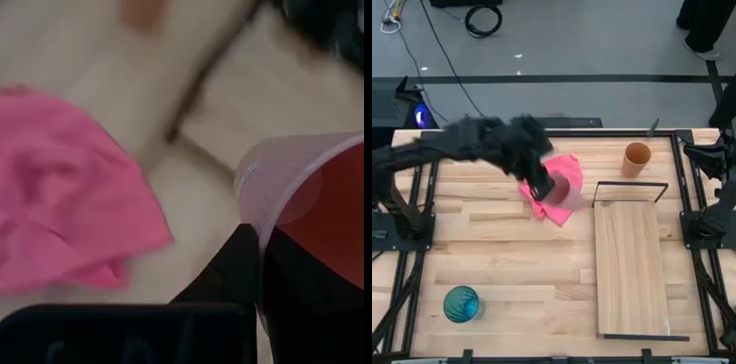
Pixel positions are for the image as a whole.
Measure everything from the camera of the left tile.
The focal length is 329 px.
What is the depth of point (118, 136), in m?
0.410
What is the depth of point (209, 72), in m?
0.427
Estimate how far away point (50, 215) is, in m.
0.338
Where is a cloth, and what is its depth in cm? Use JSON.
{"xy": [41, 196], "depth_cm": 34.2}
